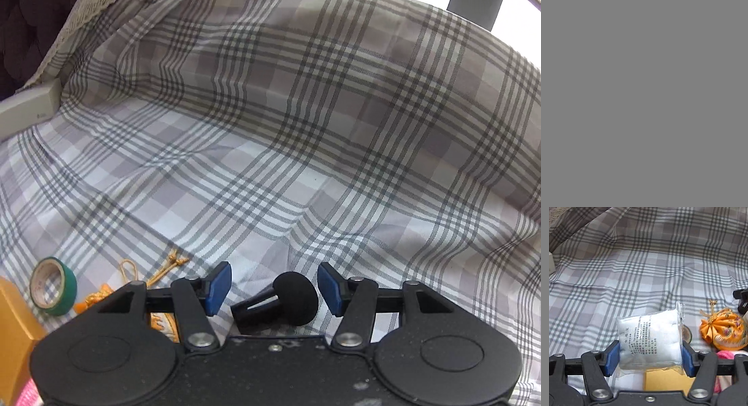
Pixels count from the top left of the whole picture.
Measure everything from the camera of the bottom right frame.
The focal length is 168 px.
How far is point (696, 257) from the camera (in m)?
0.446
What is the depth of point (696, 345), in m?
0.277
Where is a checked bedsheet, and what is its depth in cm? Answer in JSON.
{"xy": [649, 260], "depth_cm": 42.1}
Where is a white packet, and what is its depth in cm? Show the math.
Pixel: (650, 339)
Opposite edges: (618, 337), (682, 335)
Span in pixels = sqrt((682 - 618)^2 + (337 - 335)^2) = 64 px
Actual span: about 5.5 cm
Distance from the camera = focal length * actual span / span in pixels = 168 * 5.5 / 64 = 14.4 cm
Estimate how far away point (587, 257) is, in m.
0.417
